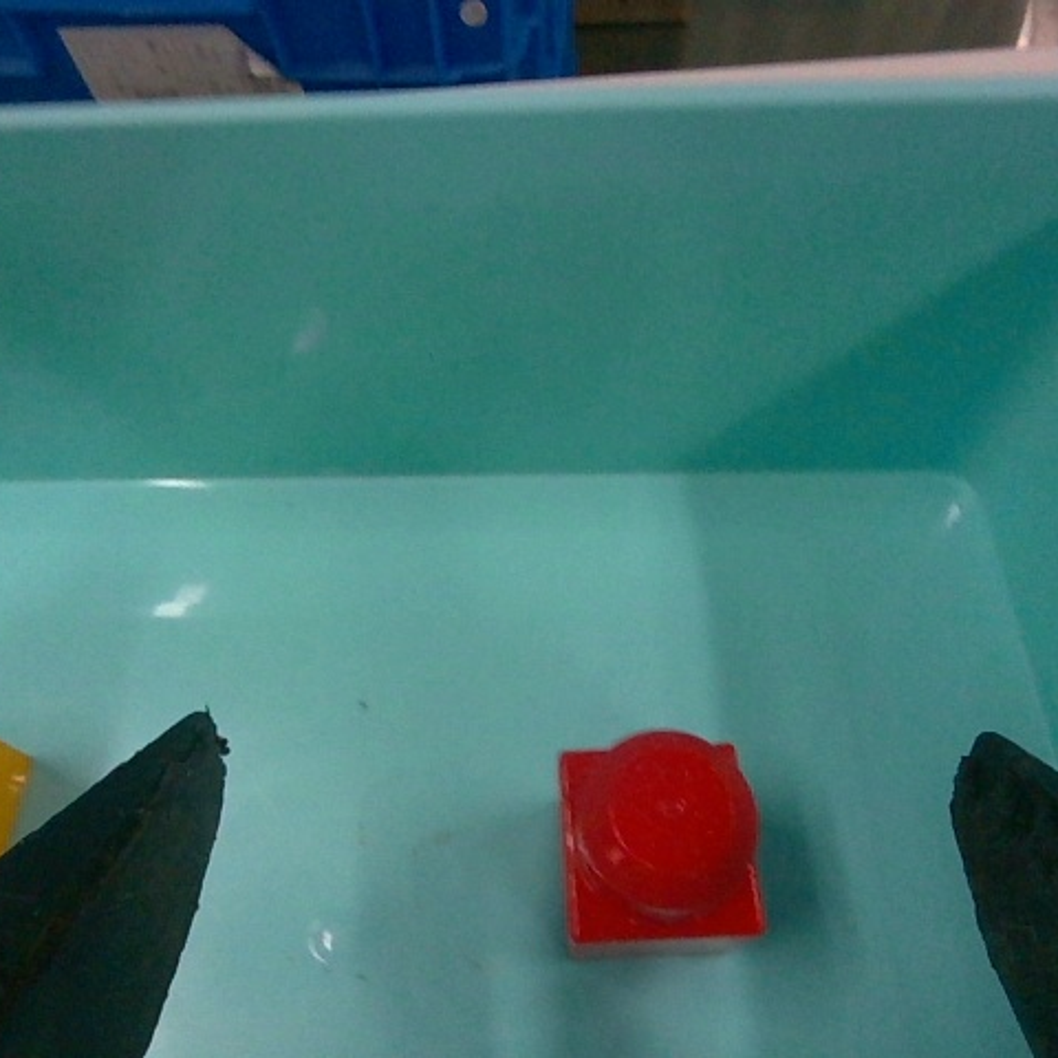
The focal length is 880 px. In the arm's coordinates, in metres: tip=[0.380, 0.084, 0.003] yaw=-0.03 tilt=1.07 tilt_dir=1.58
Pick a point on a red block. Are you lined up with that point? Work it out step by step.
Red block: pixel (662, 843)
Spot straight below the gripper: (587, 816)
Offset right in the image ≈ 0.010 m
Offset up in the image ≈ -0.004 m
Image right, in the arm's axes = (cos(yaw), sin(yaw)) = (cos(-0.03), sin(-0.03)) = (1.000, -0.030)
Image up, in the arm's axes = (-sin(yaw), cos(yaw)) = (0.030, 1.000)
Move = offset right * image right + offset up * image up = 0.010 * (1.000, -0.030) + (-0.004) * (0.030, 1.000) = (0.010, -0.004) m
Target = tip + move = (0.380, 0.084) + (0.010, -0.004) = (0.390, 0.080) m
Length of the move = sqrt(0.010^2 + (-0.004)^2) = 0.011 m
Lined up (within 0.02 m)? 0.011 < 0.02, so yes
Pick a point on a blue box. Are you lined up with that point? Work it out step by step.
Blue box: pixel (375, 40)
Spot straight below the gripper: (587, 816)
Offset right in the image ≈ -0.076 m
Offset up in the image ≈ 0.318 m
Image right, in the arm's axes = (cos(yaw), sin(yaw)) = (cos(-0.03), sin(-0.03)) = (1.000, -0.030)
Image up, in the arm's axes = (-sin(yaw), cos(yaw)) = (0.030, 1.000)
Move = offset right * image right + offset up * image up = -0.076 * (1.000, -0.030) + 0.318 * (0.030, 1.000) = (-0.066, 0.320) m
Target = tip + move = (0.380, 0.084) + (-0.066, 0.320) = (0.314, 0.404) m
Length of the move = sqrt((-0.066)^2 + 0.320^2) = 0.327 m
Lined up (within 0.02 m)? 0.327 >= 0.02, so no
